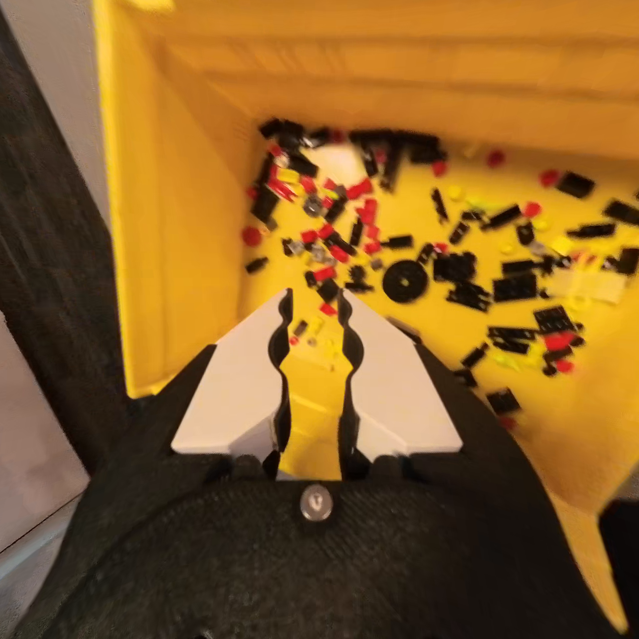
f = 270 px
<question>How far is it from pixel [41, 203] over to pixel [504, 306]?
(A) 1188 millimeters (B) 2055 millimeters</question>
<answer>(B)</answer>
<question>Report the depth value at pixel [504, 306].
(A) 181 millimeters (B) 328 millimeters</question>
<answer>(A)</answer>
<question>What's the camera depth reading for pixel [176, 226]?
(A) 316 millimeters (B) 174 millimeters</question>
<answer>(B)</answer>
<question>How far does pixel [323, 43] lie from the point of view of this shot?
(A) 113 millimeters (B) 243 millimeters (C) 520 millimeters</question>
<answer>(A)</answer>
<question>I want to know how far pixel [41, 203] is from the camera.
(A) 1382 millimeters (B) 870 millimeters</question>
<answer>(A)</answer>
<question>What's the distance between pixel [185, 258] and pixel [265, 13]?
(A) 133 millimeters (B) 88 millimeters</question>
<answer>(A)</answer>
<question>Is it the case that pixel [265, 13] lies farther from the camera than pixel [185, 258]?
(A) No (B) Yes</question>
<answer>(A)</answer>
